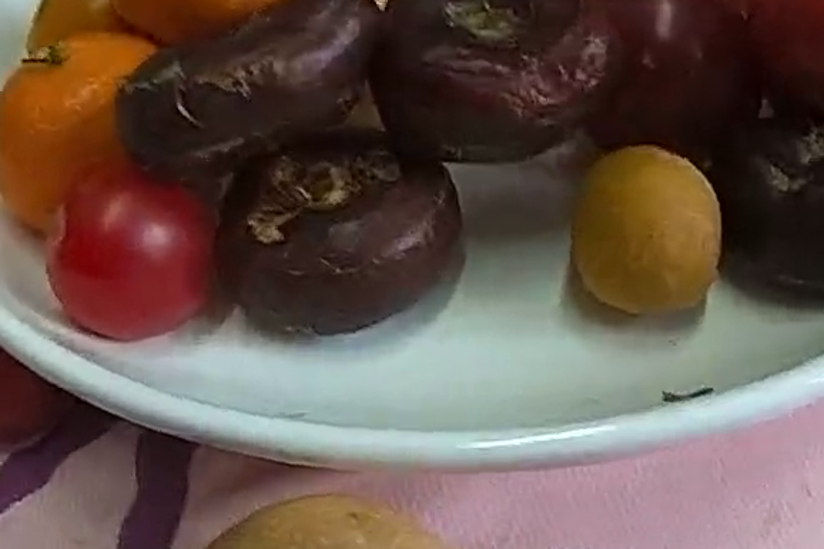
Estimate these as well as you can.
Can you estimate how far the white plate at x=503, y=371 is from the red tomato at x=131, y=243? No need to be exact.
About 6 centimeters.
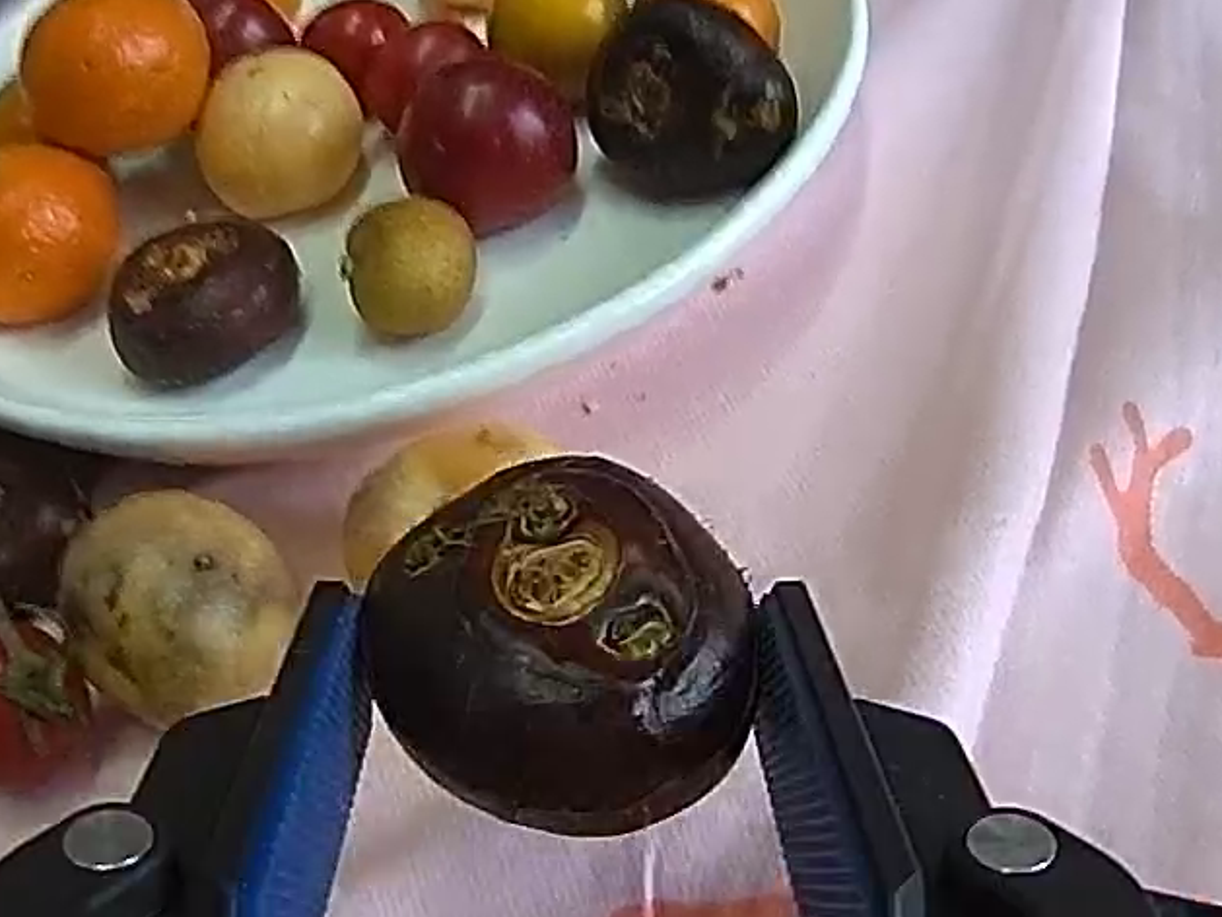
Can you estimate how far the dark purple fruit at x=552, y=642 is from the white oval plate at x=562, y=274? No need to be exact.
About 15 centimeters.
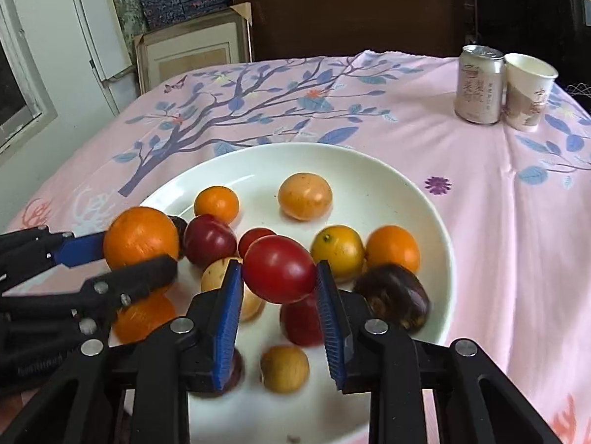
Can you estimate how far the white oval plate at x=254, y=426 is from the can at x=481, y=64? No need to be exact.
About 39 centimeters.
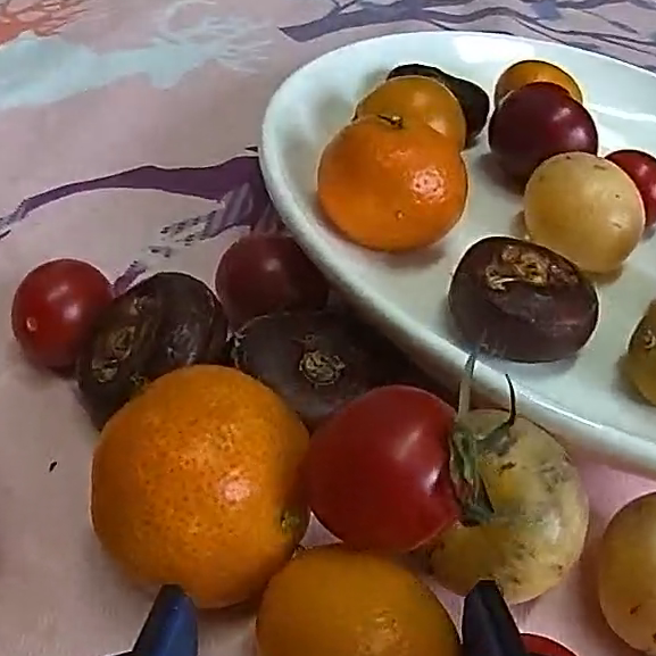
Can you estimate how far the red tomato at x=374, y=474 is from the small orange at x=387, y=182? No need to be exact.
About 11 centimeters.
